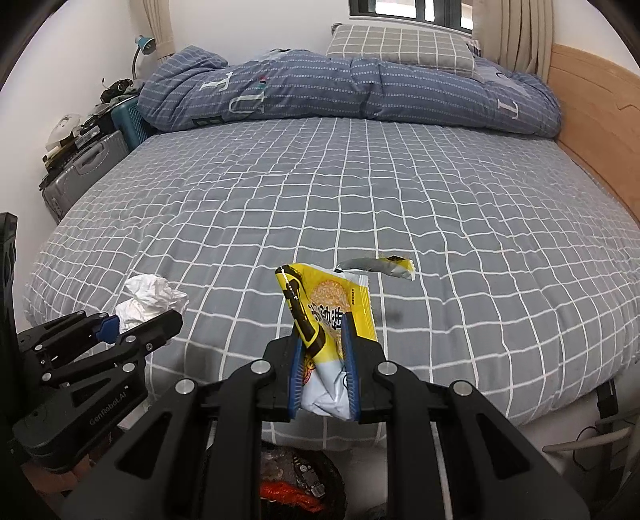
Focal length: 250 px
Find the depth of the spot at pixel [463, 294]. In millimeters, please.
245

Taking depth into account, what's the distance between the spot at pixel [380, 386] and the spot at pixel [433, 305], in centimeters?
19

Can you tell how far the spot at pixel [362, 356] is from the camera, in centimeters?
8

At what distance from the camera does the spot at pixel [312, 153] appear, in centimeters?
52

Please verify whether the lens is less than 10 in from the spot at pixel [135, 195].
nope

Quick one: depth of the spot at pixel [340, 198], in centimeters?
37

